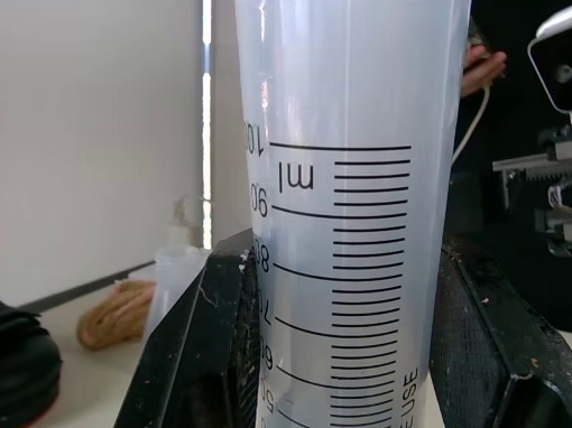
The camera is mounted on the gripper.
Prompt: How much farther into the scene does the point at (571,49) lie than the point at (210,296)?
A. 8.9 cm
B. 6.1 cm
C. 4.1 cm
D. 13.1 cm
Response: D

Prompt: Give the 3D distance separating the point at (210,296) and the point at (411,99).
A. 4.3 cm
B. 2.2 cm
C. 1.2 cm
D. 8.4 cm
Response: A

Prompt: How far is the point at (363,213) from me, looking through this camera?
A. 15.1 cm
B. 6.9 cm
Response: B

